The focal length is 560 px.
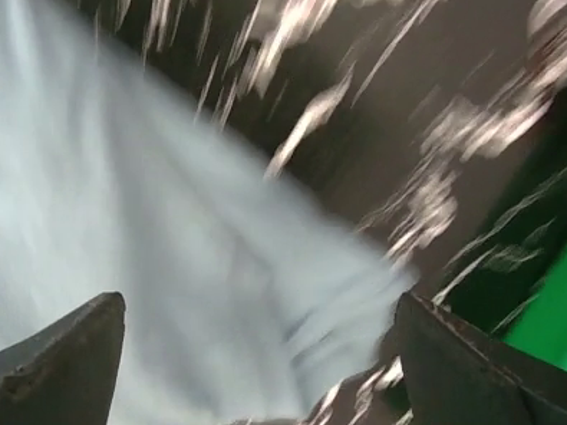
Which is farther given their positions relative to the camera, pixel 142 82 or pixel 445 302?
pixel 445 302

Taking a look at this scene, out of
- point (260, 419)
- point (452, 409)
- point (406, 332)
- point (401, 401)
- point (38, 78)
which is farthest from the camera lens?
point (401, 401)

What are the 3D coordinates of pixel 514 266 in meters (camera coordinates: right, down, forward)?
(0.142, 0.033, 0.349)

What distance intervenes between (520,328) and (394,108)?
16.3 centimetres

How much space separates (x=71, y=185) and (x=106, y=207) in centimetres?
1.9

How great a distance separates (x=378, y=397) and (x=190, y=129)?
196mm

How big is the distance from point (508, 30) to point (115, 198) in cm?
22.9

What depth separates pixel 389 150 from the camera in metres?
0.31

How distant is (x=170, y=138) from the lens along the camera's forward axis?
0.901 feet

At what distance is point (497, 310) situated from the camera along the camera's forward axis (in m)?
0.35

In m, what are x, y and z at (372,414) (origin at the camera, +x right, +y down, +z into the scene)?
(0.054, 0.124, 0.342)

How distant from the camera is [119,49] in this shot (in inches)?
10.24

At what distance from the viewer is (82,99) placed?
0.26m

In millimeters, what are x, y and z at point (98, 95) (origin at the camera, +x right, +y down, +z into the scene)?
(-86, -54, 259)

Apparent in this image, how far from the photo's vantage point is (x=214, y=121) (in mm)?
279

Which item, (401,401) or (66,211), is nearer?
(66,211)

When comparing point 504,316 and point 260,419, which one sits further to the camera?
point 504,316

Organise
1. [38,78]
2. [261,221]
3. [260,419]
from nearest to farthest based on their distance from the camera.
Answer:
1. [38,78]
2. [261,221]
3. [260,419]

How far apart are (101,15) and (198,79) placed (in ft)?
0.17

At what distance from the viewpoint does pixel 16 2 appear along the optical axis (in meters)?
0.24

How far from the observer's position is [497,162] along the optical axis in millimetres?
330

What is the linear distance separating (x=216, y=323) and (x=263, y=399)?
0.06 m

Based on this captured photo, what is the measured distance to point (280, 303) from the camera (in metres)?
0.31
